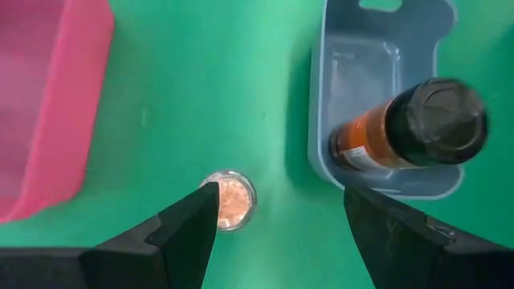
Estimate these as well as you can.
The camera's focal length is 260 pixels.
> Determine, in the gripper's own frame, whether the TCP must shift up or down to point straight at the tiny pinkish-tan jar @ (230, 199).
down
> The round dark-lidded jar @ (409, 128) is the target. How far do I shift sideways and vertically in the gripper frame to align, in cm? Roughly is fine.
right by 6 / up by 2
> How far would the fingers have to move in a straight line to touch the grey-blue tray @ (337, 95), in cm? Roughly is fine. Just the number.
15
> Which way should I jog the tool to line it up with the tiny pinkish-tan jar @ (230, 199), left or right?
left
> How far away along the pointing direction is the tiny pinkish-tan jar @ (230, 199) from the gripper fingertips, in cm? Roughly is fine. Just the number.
4
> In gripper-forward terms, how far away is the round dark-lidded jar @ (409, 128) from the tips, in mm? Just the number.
25
